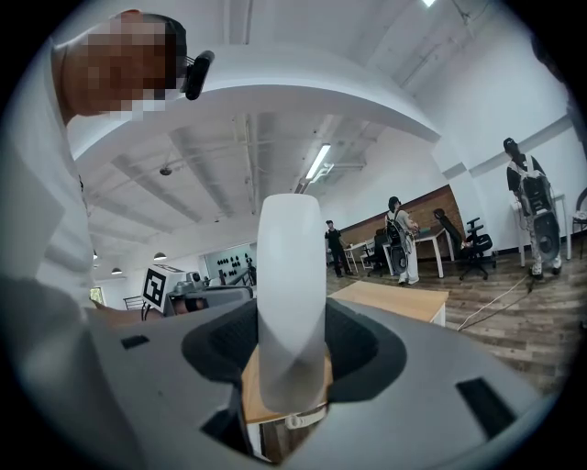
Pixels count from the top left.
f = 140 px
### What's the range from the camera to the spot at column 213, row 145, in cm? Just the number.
229.5

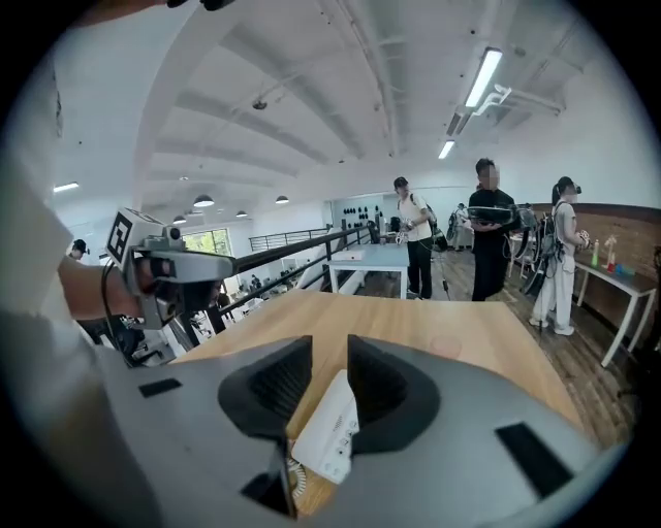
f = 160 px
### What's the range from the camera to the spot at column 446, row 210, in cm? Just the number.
440.2

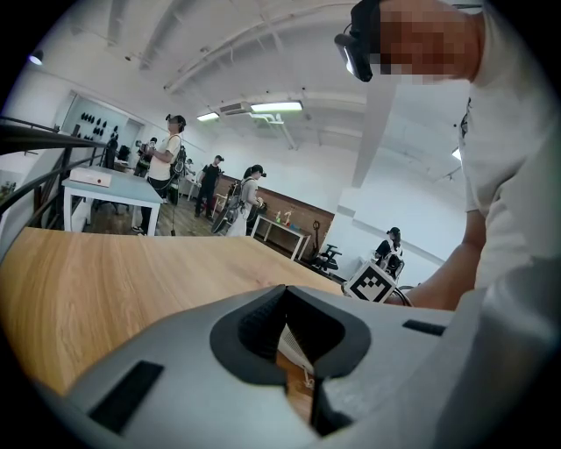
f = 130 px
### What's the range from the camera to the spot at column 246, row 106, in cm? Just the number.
227.1

